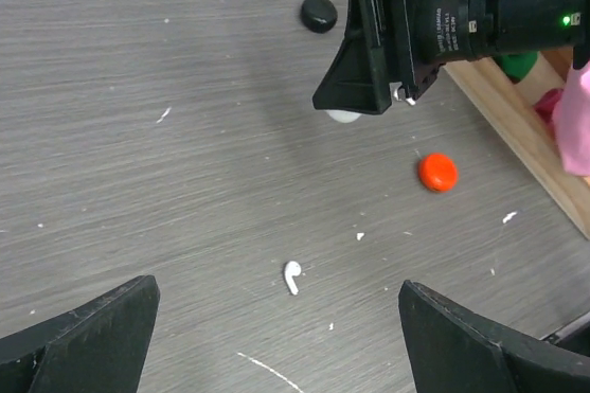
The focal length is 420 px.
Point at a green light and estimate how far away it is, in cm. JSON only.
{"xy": [566, 19], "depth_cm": 24.6}
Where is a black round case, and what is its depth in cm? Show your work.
Position in the image: (317, 13)
Edge pixels: (300, 8), (336, 20)
Size in pixels = sqrt((336 - 300)**2 + (20 - 8)**2) = 38 px
True size ~ 4.8 cm
Depth = focal length * true size / size in pixels = 420 * 4.8 / 38 = 53.1 cm
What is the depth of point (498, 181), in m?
0.558
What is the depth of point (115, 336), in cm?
11.0
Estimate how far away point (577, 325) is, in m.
0.524
